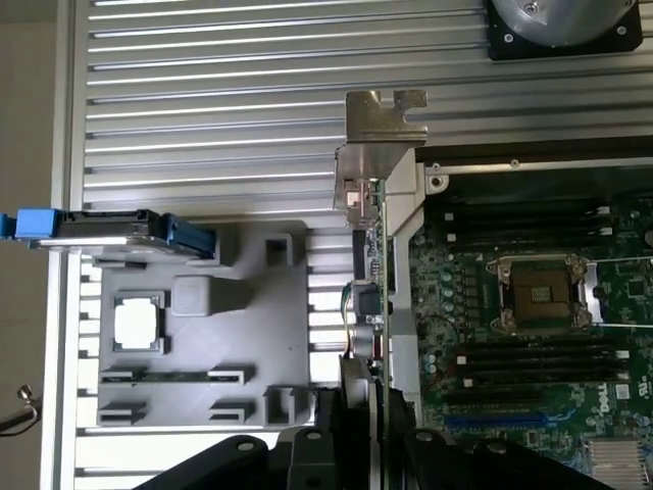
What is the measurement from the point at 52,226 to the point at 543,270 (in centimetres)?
41.8

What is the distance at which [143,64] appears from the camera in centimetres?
46.4

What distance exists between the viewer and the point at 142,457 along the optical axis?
1.347ft

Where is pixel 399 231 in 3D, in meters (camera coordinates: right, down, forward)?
(0.049, -0.012, 0.266)

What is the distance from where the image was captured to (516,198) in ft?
1.237

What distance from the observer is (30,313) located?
128.2 centimetres

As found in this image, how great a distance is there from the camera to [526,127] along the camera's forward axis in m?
0.429

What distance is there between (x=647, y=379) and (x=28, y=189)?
1.684 m

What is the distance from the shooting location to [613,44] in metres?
0.428

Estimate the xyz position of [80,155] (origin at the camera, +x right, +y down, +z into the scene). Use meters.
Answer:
(-0.278, -0.106, 0.450)

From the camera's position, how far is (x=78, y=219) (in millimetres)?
278

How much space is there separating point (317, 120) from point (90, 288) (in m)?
0.307

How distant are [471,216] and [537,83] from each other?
17.8 cm

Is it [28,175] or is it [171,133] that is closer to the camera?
[171,133]

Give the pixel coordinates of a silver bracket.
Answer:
[380,153]

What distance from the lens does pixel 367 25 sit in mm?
454

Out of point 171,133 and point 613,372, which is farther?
point 171,133

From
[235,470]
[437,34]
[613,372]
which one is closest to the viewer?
[235,470]
